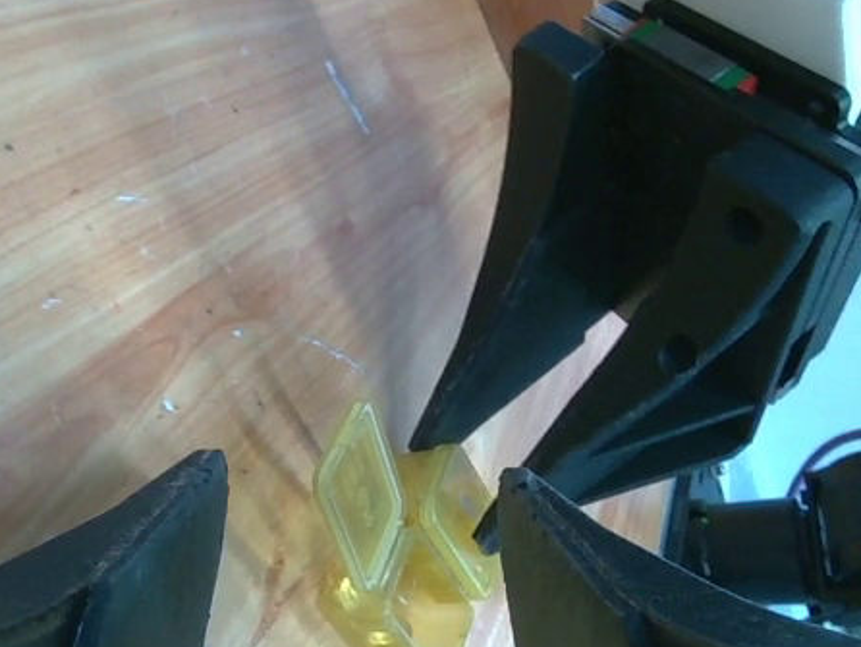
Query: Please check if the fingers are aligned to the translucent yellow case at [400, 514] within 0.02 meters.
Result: No
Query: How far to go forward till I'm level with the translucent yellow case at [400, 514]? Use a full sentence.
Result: In the gripper's forward direction, the gap from the tips to the translucent yellow case at [400, 514] measures 1.6 centimeters.
